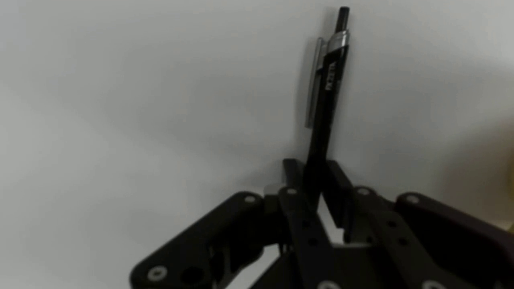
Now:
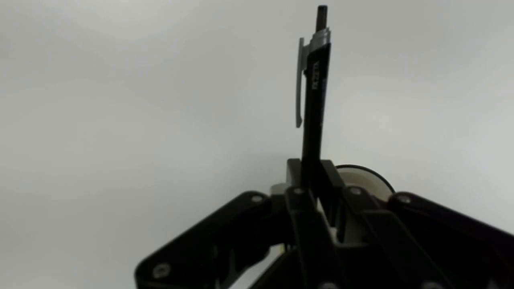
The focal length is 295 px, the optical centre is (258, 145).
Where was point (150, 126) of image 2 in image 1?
[131, 29]
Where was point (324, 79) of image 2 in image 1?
moved
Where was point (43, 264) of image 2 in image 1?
out of view
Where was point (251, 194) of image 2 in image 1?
on the gripper
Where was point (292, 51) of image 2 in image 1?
out of view
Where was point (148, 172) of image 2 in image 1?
[152, 139]
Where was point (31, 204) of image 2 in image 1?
out of view
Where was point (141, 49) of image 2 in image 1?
out of view
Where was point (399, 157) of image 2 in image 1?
out of view
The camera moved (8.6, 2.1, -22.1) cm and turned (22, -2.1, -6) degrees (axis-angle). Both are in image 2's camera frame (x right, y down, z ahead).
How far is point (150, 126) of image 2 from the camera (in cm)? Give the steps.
In image 1: (131, 29)
Lens distortion: small
With the camera's turn undone = (131, 29) rotated by (-22, 2.1, 6) degrees = (159, 138)
Shift in y = 138 - 126 = 12 px
Pixels from centre = 138 - 145 = -7 px
Depth = (focal length * move down - pixels from centre * move ahead) / shift = (295 * 2.1 - (-7) * (-22.1)) / 12 = (619.5 - 154.7) / 12 = 464.8 / 12 = 38.7 cm
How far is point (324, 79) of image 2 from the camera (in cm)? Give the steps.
In image 1: it moved, so can't triangulate
Depth by eye ≈ 15.5 cm
